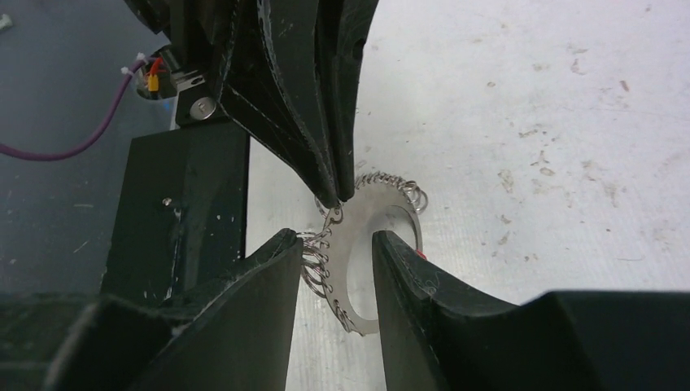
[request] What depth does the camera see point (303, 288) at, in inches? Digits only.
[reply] 11.1
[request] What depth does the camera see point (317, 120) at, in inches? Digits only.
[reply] 5.9
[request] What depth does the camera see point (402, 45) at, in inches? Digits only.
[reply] 14.7
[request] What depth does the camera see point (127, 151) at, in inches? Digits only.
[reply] 15.0
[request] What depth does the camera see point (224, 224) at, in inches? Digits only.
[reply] 12.6
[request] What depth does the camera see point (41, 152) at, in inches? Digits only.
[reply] 16.0
